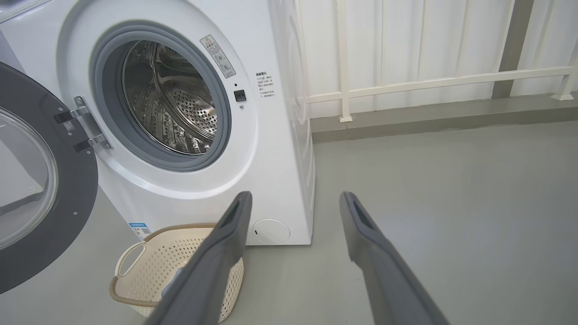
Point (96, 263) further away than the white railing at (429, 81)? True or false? False.
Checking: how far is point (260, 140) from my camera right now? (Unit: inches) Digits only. 19.1
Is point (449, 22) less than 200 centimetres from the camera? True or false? True.
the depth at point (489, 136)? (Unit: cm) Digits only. 102.7
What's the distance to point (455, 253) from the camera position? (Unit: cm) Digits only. 56.0
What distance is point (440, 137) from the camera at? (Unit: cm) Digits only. 109.3
